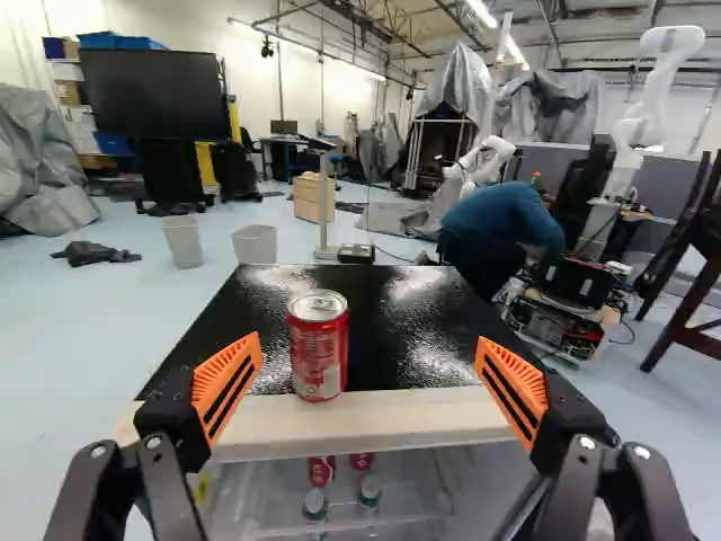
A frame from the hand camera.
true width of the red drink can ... 6 cm
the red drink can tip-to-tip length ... 12 cm
